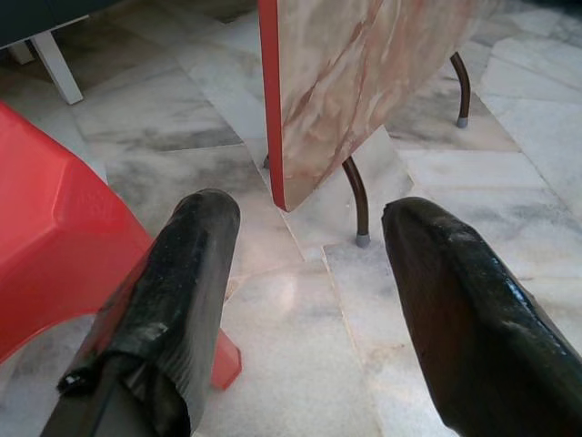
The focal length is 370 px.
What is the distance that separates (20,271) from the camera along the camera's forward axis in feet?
0.606

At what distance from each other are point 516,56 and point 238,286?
1.118 metres

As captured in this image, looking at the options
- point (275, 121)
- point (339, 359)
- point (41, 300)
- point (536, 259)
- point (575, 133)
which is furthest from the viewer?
point (575, 133)

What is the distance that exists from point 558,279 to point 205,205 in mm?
814

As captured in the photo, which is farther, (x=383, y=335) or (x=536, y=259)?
(x=536, y=259)

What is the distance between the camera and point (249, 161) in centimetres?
82.7

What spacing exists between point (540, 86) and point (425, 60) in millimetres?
716

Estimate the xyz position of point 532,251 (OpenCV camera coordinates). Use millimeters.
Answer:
(478, 77, 724)

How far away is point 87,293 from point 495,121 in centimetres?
101.7

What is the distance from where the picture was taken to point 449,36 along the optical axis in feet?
2.004

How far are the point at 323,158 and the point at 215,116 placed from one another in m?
0.536

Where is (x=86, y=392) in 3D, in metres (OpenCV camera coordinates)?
(-0.034, 0.030, 0.062)

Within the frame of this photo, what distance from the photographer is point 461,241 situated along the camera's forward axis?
6.8cm

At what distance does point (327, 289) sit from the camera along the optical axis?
652mm

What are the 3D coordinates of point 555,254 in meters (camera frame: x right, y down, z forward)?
(0.522, 0.082, 0.723)

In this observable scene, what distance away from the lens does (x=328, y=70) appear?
352 millimetres

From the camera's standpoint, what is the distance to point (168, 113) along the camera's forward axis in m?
0.902

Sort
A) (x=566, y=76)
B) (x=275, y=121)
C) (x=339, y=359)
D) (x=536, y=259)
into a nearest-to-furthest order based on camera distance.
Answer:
(x=275, y=121), (x=339, y=359), (x=536, y=259), (x=566, y=76)

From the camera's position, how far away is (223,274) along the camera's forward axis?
8.6 centimetres

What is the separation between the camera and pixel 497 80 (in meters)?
1.062

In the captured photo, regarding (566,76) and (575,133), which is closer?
(575,133)

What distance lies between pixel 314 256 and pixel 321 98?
1.236 ft
